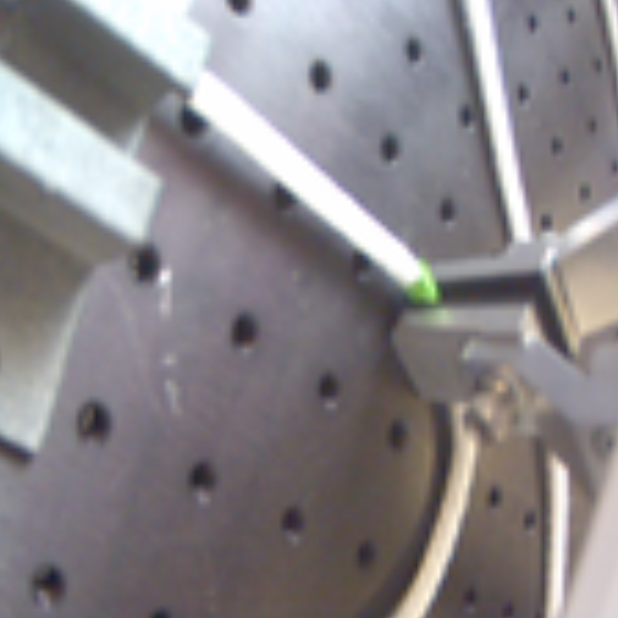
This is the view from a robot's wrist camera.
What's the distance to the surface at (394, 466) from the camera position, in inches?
5.9 inches.
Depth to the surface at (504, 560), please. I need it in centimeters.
Roughly 18.3 centimeters from the viewpoint.
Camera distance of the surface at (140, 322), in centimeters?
The camera is 10.8 centimeters from the surface at (140, 322).
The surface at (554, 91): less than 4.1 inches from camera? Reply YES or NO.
NO
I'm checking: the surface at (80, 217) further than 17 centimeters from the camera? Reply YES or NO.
NO
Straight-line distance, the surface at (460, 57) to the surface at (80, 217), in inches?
approx 5.0 inches
